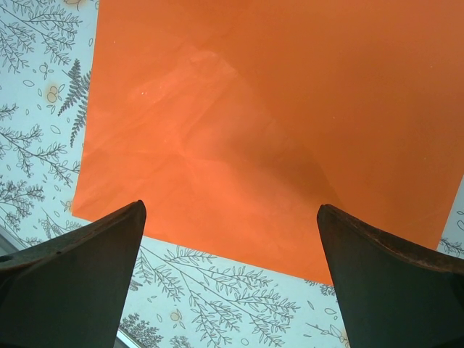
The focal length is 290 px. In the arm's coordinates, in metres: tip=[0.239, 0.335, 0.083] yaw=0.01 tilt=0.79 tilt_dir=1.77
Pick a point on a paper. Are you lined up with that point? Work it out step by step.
Paper: pixel (275, 109)
Where the gripper would land if it went straight down: (248, 189)
Error right in the image ≈ 0.020 m
Error up in the image ≈ 0.060 m
Image right, in the arm's axes = (cos(yaw), sin(yaw)) = (cos(0.01), sin(0.01)) = (1.000, 0.010)
Image up, in the arm's axes = (-sin(yaw), cos(yaw)) = (-0.010, 1.000)
Move = error right × image right + error up × image up = 0.020 × (1.000, 0.010) + 0.060 × (-0.010, 1.000) = (0.019, 0.060) m
Target = tip + move = (0.239, 0.335) + (0.019, 0.060) = (0.258, 0.395) m
Distance to move = √(0.019² + 0.060²) = 0.063 m
Lined up (within 0.02 m)? 0.063 ≥ 0.02, so no
